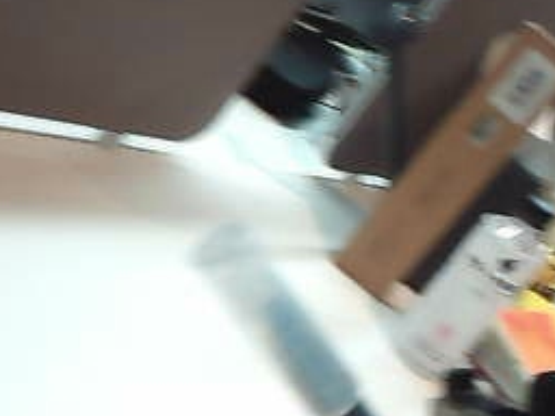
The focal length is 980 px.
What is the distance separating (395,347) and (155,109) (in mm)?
305

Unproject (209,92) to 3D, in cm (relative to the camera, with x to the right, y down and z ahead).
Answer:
(-6.0, -10.2, 89.5)

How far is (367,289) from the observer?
3.218 feet

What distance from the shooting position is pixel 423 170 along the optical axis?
0.939m

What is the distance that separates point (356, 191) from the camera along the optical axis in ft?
3.956

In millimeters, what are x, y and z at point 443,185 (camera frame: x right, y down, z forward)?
(159, -22, 936)

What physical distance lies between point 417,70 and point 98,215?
401 millimetres

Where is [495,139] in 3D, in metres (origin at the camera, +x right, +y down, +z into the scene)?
(0.202, -0.064, 0.906)

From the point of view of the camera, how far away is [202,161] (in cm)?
98.6

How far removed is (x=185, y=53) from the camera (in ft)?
2.747

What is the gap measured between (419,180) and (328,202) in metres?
0.188

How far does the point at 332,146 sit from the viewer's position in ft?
3.727

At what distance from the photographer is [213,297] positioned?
774 mm

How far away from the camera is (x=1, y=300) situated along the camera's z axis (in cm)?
61.6

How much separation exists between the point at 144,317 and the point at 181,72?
0.812 ft

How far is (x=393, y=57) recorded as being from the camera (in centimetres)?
91.8

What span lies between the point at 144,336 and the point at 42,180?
0.166 metres

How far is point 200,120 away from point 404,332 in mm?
271
